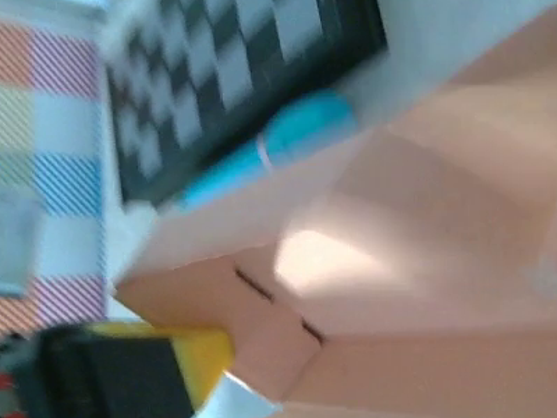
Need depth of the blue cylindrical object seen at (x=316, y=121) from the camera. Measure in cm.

36.0cm.

